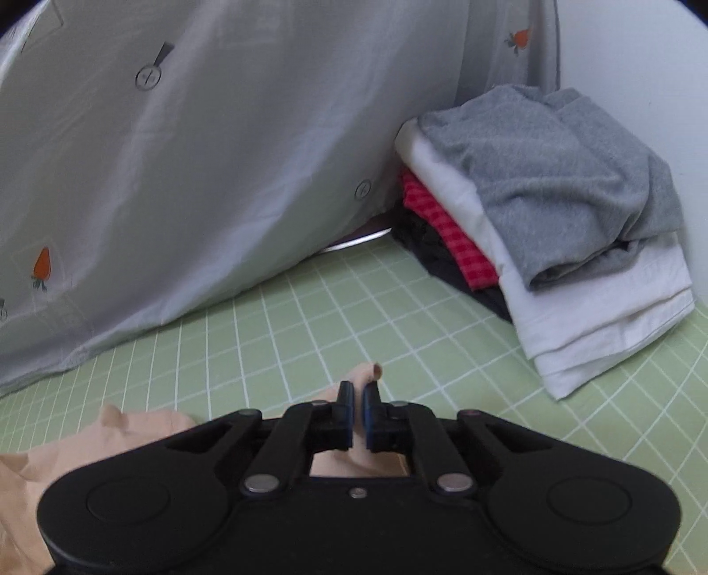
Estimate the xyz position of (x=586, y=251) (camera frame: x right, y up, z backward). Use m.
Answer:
(0.171, 0.043, -0.208)

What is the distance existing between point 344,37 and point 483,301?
312 millimetres

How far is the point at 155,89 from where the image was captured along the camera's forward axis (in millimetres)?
221

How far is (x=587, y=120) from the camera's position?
0.885 feet

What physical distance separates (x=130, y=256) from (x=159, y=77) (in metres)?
0.208

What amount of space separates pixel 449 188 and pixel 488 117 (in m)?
0.097

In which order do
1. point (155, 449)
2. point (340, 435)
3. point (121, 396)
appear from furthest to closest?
point (121, 396)
point (340, 435)
point (155, 449)

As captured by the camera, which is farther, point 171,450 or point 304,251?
point 304,251

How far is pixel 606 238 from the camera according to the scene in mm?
218

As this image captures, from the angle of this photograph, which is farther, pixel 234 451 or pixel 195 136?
pixel 195 136

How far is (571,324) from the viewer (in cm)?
21.9

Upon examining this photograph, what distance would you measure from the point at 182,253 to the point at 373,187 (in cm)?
24.9

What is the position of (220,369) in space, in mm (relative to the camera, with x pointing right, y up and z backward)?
(-144, -63, -310)

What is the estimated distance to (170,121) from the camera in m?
0.247

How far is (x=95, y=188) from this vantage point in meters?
0.253

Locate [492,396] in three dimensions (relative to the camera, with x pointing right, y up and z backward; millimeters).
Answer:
(103, -71, -240)

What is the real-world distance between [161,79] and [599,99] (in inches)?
20.81

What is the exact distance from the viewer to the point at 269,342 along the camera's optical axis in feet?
1.088

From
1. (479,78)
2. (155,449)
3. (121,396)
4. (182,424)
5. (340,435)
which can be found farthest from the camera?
(479,78)

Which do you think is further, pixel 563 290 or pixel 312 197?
pixel 312 197

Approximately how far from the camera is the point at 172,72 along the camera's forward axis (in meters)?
0.218

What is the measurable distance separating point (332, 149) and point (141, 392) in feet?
1.098

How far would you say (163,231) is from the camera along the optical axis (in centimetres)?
31.8
